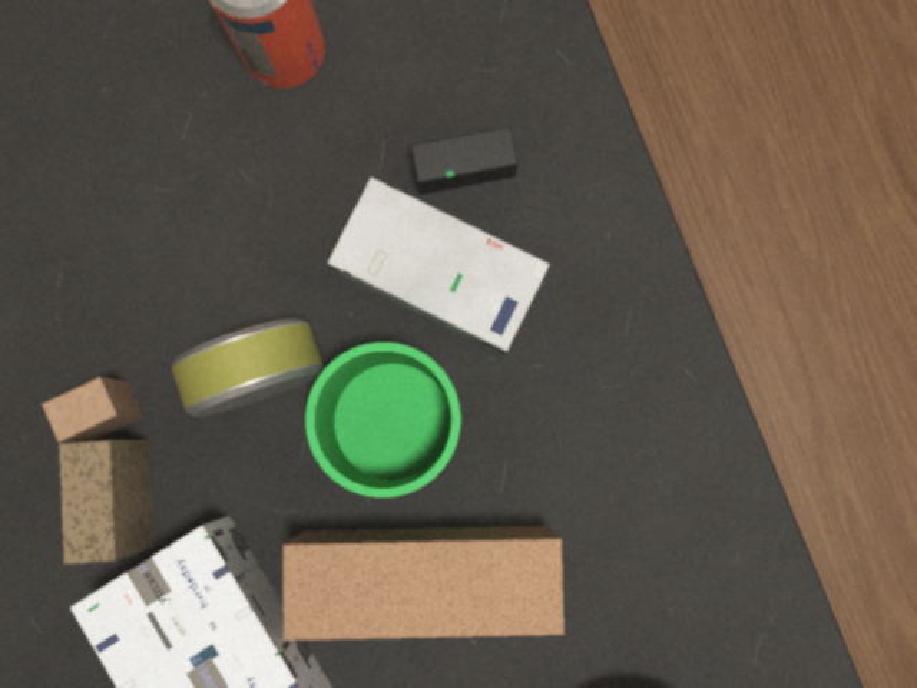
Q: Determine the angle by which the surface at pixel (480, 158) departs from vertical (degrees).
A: 90°
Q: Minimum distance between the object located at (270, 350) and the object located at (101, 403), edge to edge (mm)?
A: 36 mm
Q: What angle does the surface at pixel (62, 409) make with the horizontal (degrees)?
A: 0°
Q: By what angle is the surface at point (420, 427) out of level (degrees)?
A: 0°
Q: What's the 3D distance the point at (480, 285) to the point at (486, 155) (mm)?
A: 80 mm
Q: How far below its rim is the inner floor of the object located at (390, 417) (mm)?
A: 90 mm
